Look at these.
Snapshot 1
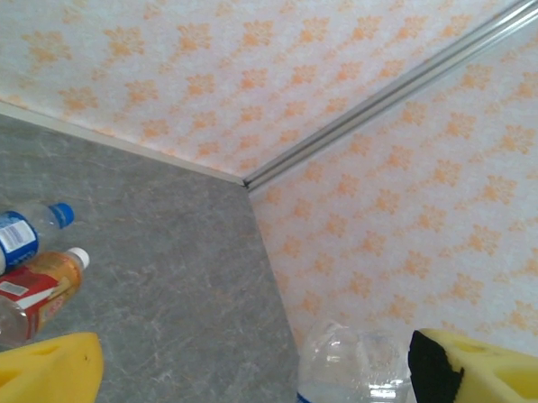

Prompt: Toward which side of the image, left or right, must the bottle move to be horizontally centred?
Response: right

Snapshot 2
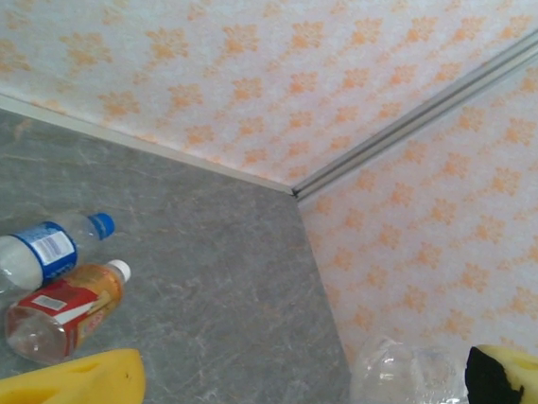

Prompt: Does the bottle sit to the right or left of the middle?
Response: left

